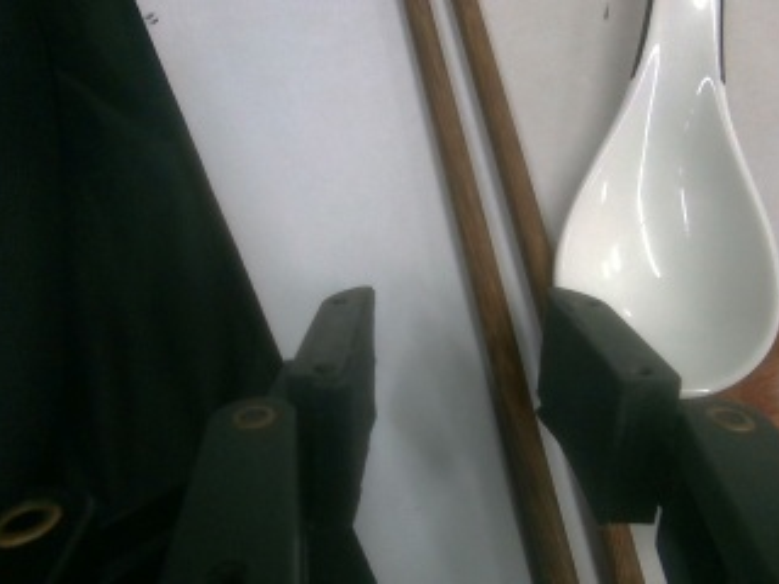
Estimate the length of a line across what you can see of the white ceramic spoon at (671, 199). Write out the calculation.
Real size ≈ 3.8 cm
Endpoints: (565, 224), (750, 181)
Apparent size = √((750 - 565)² + (224 - 181)²) = 190 px
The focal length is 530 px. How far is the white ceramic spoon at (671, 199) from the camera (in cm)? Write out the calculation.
Depth = focal length · real size / apparent size = 530 · 3.8 / 190 = 10.6 cm
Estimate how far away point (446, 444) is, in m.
0.119
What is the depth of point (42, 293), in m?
0.150
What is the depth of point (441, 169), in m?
0.123
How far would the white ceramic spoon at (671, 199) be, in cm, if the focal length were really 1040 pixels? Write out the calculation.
Depth = focal length · real size / apparent size = 1040 · 3.8 / 190 = 20.8 cm
